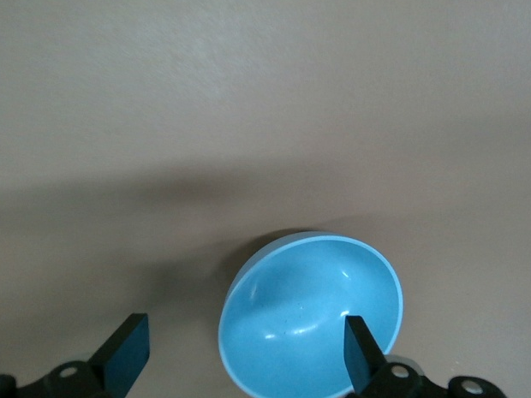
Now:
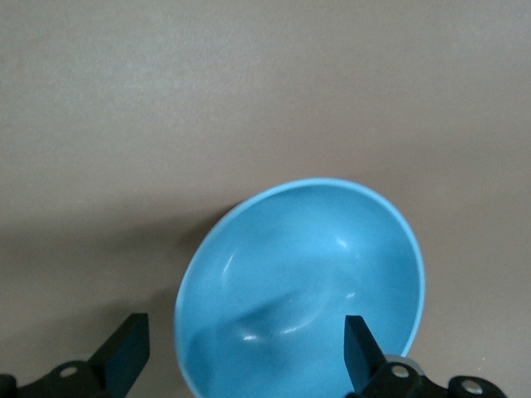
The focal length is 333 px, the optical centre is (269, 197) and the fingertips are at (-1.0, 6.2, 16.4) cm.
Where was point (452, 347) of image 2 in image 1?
[428, 351]
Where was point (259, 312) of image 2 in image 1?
[276, 316]
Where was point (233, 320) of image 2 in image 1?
[256, 320]
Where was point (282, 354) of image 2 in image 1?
[292, 349]
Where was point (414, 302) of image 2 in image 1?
[394, 321]
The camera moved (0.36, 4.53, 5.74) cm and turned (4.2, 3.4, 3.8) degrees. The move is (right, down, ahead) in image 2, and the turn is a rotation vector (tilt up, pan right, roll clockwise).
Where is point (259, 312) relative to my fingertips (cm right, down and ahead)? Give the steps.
Match in image 1: (276, 316)
Lens distortion: small
Without the rotation = (276, 316) rotated by (-4.2, -3.4, -3.8) degrees = (265, 344)
Shift in y = 344 - 312 = 32 px
Pixels from centre = 344 - 197 = 147 px
Depth = (focal length * move down - pixels from centre * move ahead) / shift = (333 * 4.53 - 147 * 5.74) / 32 = (1508.49 - 843.78) / 32 = 664.71 / 32 = 20.8 cm
Right of the camera = (x - centre x) * depth / focal length = (259 - 269) * 20.8 / 333 = -0.6 cm
Down from the camera = (y - centre y) * depth / focal length = (312 - 197) * 20.8 / 333 = 7.2 cm
Offset = (right, down, depth) - fingertips = (-0.6, 7.2, 20.8) - (-1.0, 6.2, 16.4) = (0.4, 1.0, 4.4) cm
Is that point where the fingertips would close? no
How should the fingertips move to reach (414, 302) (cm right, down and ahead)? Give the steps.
Match in image 1: (394, 321)
Lens distortion: small
Without the rotation = (394, 321) rotated by (-4.2, -3.4, -3.8) degrees = (384, 339)
Shift in y = 339 - 302 = 37 px
Pixels from centre = 339 - 197 = 142 px
Depth = (focal length * move down - pixels from centre * move ahead) / shift = (333 * 4.53 - 142 * 5.74) / 37 = (1508.49 - 815.08) / 37 = 693.41 / 37 = 18.7 cm
Right of the camera = (x - centre x) * depth / focal length = (414 - 269) * 18.7 / 333 = 8.1 cm
Down from the camera = (y - centre y) * depth / focal length = (302 - 197) * 18.7 / 333 = 5.9 cm
Offset = (right, down, depth) - fingertips = (8.1, 5.9, 18.7) - (-1.0, 6.2, 16.4) = (9.1, -0.3, 2.3) cm
Is that point where the fingertips would close? no
